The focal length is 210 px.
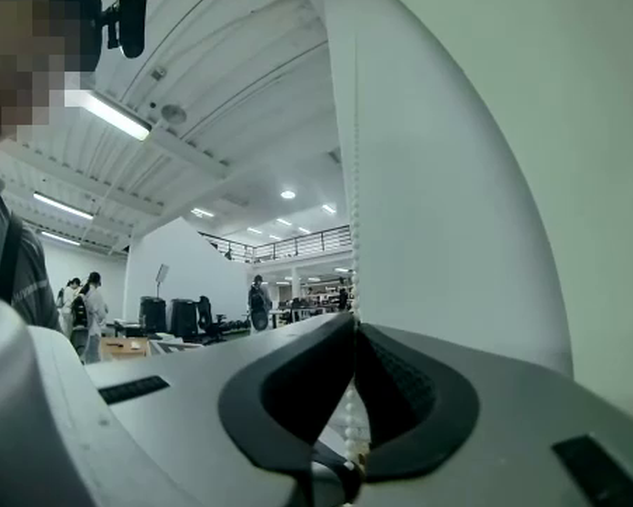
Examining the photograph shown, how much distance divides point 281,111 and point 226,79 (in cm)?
51.3

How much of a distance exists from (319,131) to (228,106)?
2.656 ft

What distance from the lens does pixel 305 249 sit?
14.570 ft

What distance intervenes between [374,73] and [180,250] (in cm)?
506.4

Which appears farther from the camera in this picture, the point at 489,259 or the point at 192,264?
the point at 192,264

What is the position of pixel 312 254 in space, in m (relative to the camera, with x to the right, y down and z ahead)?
(-0.088, 0.031, 4.334)

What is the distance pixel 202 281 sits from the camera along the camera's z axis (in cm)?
465.6

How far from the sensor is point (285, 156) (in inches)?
73.39

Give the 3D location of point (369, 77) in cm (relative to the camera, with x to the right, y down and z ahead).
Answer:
(8.4, -30.7, 28.6)

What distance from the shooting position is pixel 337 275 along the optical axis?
4233mm

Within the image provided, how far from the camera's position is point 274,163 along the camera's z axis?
191.5 cm

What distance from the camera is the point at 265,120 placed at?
5.343 ft

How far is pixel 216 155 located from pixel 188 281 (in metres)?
3.328

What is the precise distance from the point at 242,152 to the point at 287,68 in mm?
1079

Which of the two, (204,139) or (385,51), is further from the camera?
(204,139)

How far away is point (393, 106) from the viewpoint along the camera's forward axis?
0.254m

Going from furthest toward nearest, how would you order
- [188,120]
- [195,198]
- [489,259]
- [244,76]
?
[195,198], [188,120], [244,76], [489,259]

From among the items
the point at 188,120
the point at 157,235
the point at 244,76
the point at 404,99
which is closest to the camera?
the point at 404,99

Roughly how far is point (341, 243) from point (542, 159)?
12.953ft

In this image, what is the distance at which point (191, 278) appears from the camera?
14.678ft

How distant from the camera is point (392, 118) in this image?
0.831 feet

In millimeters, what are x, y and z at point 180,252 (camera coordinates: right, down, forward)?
(-2921, 49, 4337)

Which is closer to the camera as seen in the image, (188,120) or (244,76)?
(244,76)
